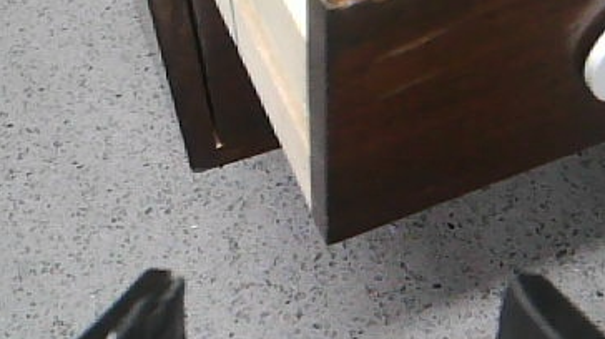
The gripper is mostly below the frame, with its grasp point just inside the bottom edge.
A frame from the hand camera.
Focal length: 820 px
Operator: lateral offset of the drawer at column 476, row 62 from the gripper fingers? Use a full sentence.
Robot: The off-center distance of the drawer at column 476, row 62 from the gripper centerline is 25 mm right.
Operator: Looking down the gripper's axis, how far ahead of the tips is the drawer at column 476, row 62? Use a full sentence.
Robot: The forward distance from the fingertips along the gripper's axis to the drawer at column 476, row 62 is 45 mm.
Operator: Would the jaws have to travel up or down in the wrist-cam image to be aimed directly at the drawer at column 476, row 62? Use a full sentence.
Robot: In the gripper's camera frame, the direction toward the drawer at column 476, row 62 is up.
